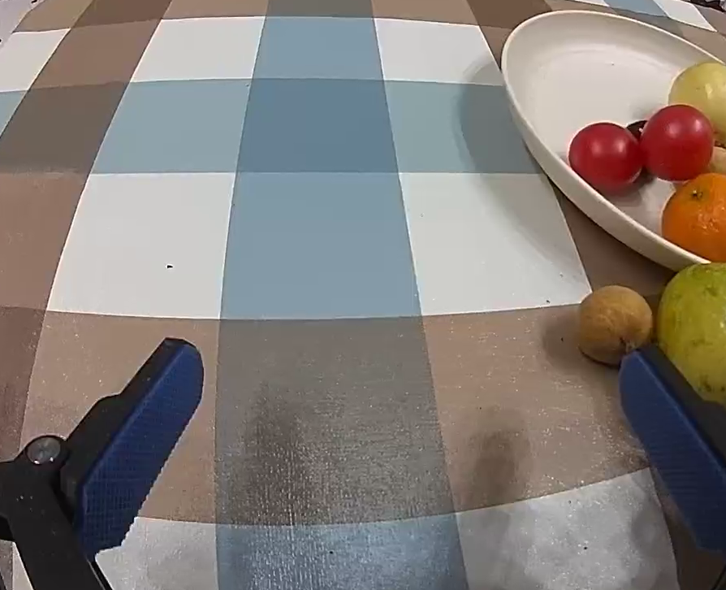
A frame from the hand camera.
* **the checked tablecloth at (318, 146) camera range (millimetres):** 239
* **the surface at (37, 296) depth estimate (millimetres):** 182
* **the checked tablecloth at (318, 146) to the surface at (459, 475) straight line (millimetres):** 165
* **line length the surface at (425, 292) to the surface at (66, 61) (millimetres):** 278
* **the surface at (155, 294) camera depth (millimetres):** 190
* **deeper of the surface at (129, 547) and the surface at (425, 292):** surface at (425, 292)
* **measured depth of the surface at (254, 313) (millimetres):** 190
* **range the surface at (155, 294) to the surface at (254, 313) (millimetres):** 42
